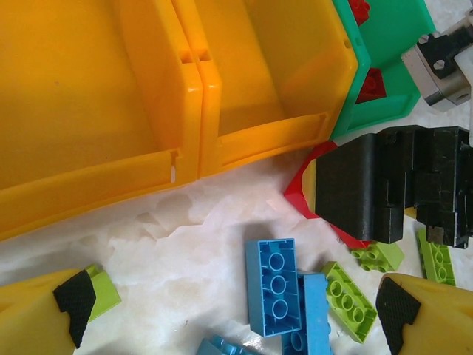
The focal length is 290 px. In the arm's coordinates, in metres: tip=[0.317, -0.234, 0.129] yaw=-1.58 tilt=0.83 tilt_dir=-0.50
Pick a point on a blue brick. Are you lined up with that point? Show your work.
Blue brick: at (274, 285)
Where the gripper would land, going straight down: (154, 270)
Error right in the picture ≈ 0.084 m
Error up in the picture ≈ -0.011 m
Picture right, in the arm's axes = (cos(yaw), sin(yaw)) = (cos(-1.58), sin(-1.58)) = (-0.009, -1.000)
Picture up, in the arm's axes = (-sin(yaw), cos(yaw)) = (1.000, -0.009)
Move = error right · picture right + error up · picture up = 0.084 · (-0.009, -1.000) + (-0.011) · (1.000, -0.009) = (-0.012, -0.084) m
Target = tip + move = (0.317, -0.234) + (-0.012, -0.084) = (0.305, -0.318) m
Distance to move = √((-0.012)² + (-0.084)²) = 0.085 m
Lined up (within 0.02 m)? 0.085 ≥ 0.02, so no
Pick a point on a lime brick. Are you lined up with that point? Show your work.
Lime brick: at (350, 299)
Where the gripper would land, going straight down: (154, 270)
Error right in the picture ≈ 0.162 m
Error up in the picture ≈ -0.027 m
Picture right, in the arm's axes = (cos(yaw), sin(yaw)) = (cos(-1.58), sin(-1.58)) = (-0.009, -1.000)
Picture up, in the arm's axes = (-sin(yaw), cos(yaw)) = (1.000, -0.009)
Move = error right · picture right + error up · picture up = 0.162 · (-0.009, -1.000) + (-0.027) · (1.000, -0.009) = (-0.028, -0.162) m
Target = tip + move = (0.317, -0.234) + (-0.028, -0.162) = (0.289, -0.396) m
Distance to move = √((-0.028)² + (-0.162)²) = 0.164 m
Lined up (within 0.02 m)? 0.164 ≥ 0.02, so no
